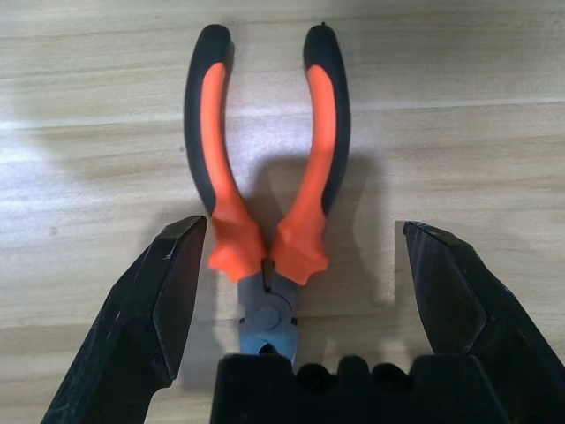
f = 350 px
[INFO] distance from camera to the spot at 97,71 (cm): 14.1
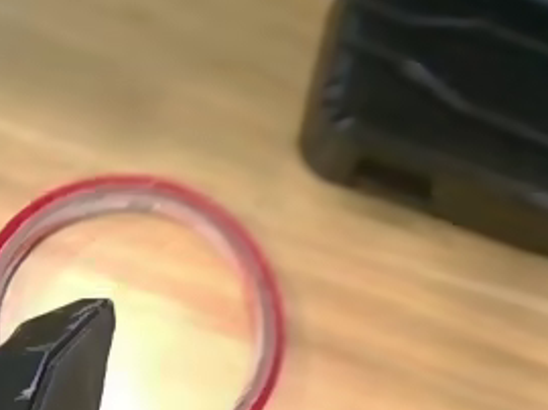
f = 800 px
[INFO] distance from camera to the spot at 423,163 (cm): 25.9
